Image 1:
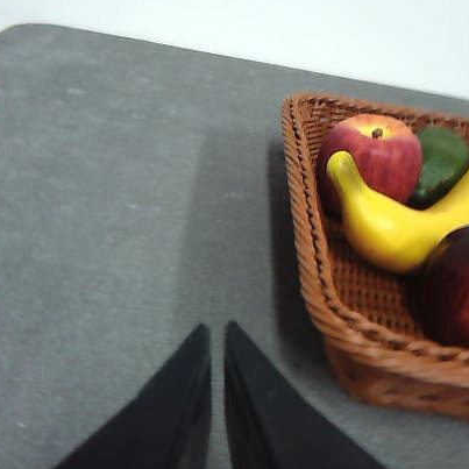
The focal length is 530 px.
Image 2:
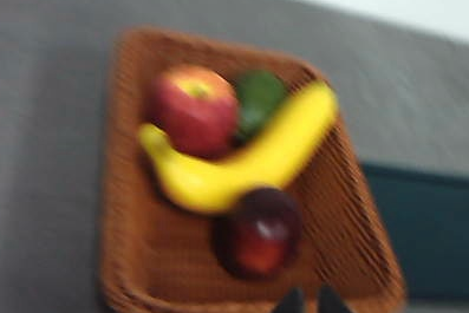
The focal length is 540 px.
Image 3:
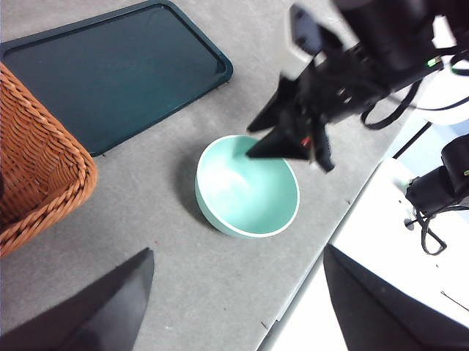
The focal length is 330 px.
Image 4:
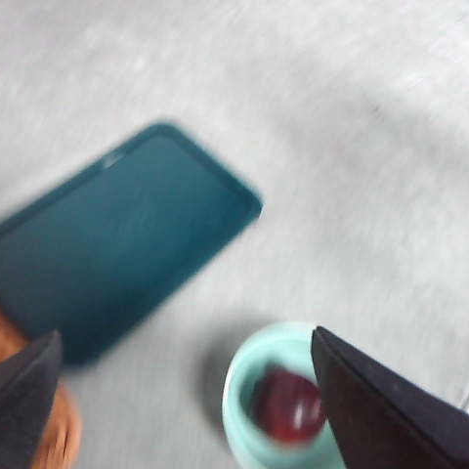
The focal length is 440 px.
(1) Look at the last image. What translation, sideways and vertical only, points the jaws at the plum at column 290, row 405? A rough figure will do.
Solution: Right 0.08 m, down 0.17 m.
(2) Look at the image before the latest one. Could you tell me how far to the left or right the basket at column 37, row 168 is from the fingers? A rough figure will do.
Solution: Left 0.19 m.
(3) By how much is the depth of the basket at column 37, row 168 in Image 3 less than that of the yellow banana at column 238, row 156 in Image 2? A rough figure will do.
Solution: 0.11 m.
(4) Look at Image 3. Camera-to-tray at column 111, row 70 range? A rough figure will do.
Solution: 0.41 m.
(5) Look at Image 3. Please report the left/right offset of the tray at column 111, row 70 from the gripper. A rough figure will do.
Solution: Left 0.16 m.
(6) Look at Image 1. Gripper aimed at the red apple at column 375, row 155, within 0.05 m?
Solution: No.
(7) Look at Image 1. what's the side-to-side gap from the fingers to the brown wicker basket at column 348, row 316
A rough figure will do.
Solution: Right 0.05 m.
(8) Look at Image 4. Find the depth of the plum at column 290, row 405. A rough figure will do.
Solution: 0.34 m.
